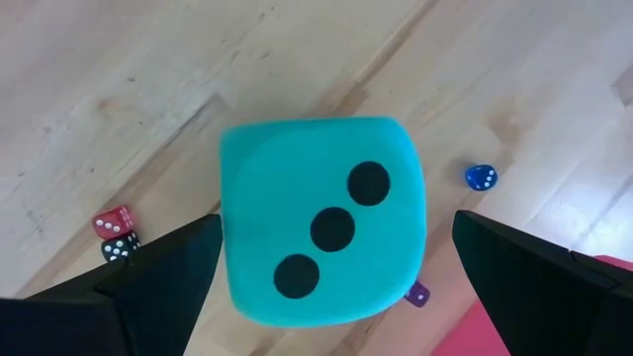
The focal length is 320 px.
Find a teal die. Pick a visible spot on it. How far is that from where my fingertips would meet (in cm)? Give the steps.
Where the fingertips would meet: at (345, 232), depth: about 10.9 cm
Teal die: at (321, 232), depth: about 11.7 cm
Forward = object depth - fingertip depth = 11.7 - 10.9 = 0.8 cm
Right of the fingertips: about -0.8 cm
Down from the fingertips: about 0.1 cm
Straight-line distance = sqrt(forward^2 + right^2 + down^2) = sqrt(0.8^2 + (-0.8)^2 + 0.1^2) = 1.1 cm
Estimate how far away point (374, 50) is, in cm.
19.7
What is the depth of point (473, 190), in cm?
22.2
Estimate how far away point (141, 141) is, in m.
0.174
